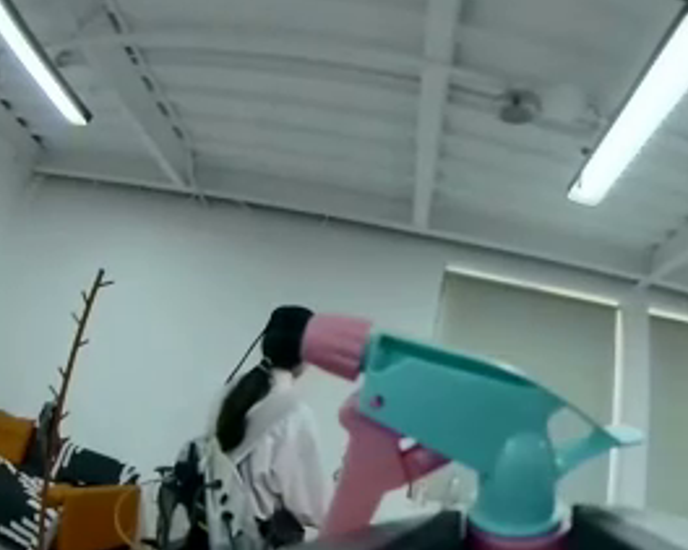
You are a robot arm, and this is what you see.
Report the depth value at the spot at (199, 14). Use m. Number only.
Answer: 1.89
What distance separates the spot at (650, 347) from the spot at (605, 102), in m? Number only.
Answer: 2.16
Distance from camera: which is greater, the spot at (603, 35) or the spot at (650, 347)?
Answer: spot at (650, 347)
What's the camera depth reading for the spot at (605, 102), in m? Number only.
Answer: 1.56
